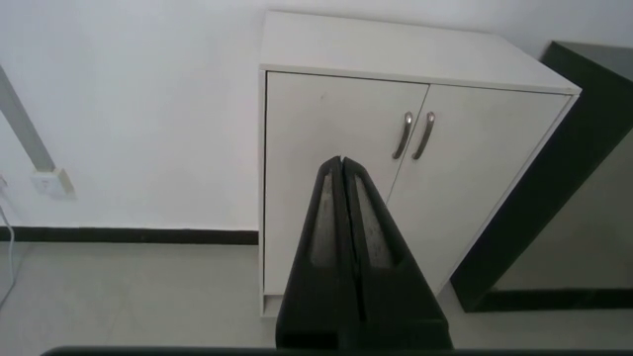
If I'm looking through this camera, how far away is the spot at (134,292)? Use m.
Its depth is about 0.986 meters.
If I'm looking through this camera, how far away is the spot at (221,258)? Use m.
Its depth is about 1.092 meters.
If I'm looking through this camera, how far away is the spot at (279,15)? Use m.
Its depth is about 0.643 meters.
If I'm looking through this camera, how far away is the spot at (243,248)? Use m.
Its depth is about 1.132 meters.
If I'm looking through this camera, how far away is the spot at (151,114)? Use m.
Its depth is about 0.799 meters.
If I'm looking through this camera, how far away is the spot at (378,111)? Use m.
Its depth is about 0.514 meters.
